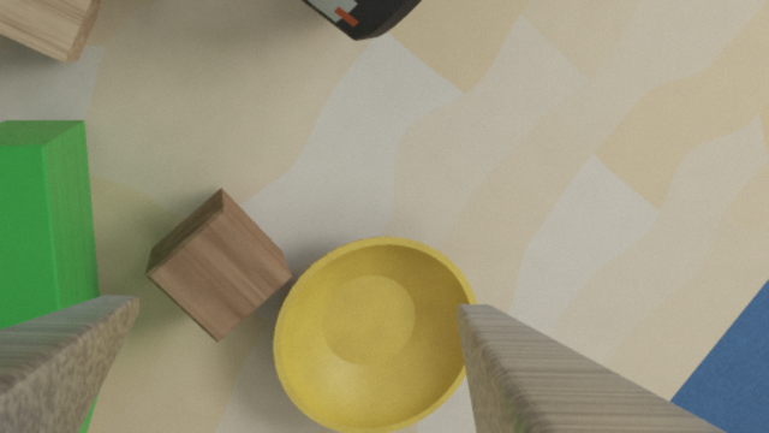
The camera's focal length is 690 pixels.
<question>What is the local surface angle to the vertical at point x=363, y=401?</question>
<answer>roughly 48 deg</answer>
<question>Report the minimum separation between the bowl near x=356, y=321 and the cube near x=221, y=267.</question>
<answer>roughly 0.6 cm</answer>
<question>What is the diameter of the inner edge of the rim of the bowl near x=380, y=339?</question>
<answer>roughly 7.7 cm</answer>
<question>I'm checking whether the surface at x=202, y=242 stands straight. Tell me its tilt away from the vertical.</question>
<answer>roughly 90 deg</answer>
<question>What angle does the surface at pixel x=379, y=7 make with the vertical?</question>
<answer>roughly 35 deg</answer>
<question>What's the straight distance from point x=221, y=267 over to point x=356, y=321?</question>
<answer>roughly 7.2 cm</answer>
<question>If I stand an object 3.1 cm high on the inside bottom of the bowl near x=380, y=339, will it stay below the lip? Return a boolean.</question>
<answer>false</answer>
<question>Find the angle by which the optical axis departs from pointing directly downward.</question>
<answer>roughly 20 deg</answer>
